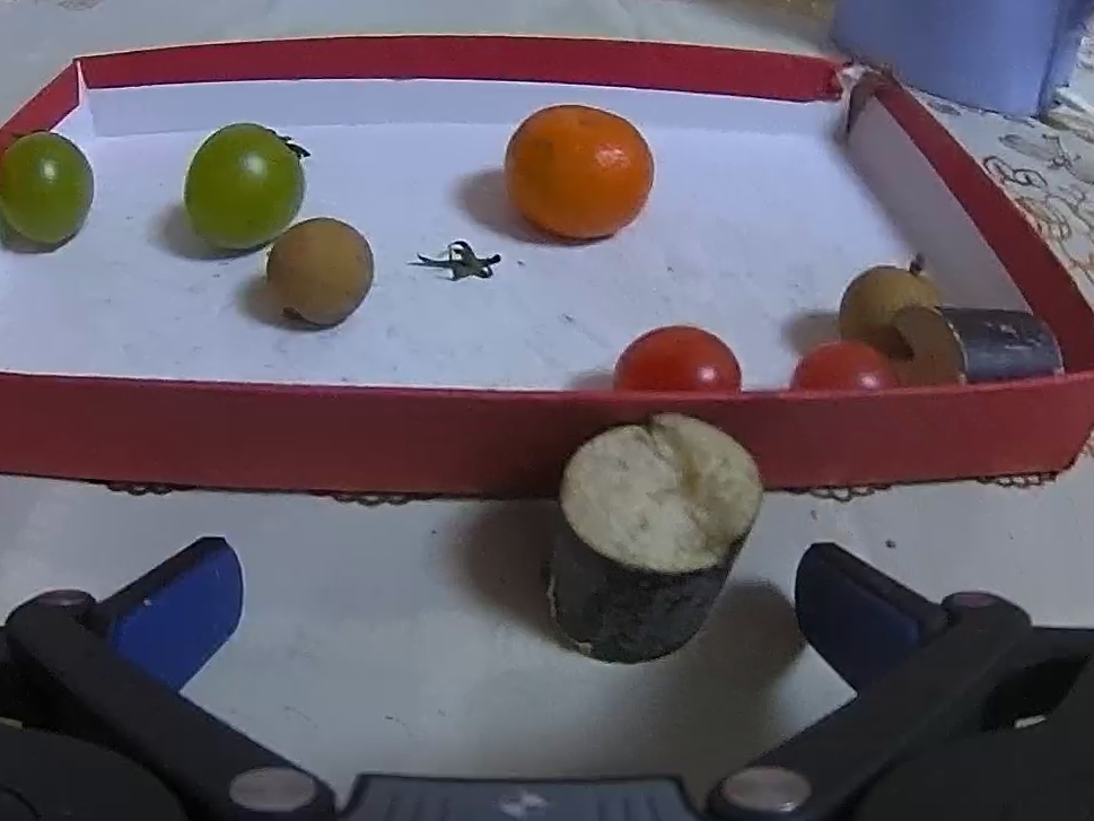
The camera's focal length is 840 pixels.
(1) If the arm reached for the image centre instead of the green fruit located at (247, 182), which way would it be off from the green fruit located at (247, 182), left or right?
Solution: right
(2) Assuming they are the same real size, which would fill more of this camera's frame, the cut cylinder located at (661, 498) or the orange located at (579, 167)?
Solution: the cut cylinder
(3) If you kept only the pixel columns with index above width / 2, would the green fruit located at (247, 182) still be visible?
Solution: no
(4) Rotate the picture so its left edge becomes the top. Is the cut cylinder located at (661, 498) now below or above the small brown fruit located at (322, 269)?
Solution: below
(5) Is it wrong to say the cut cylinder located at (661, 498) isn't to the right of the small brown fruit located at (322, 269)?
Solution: yes
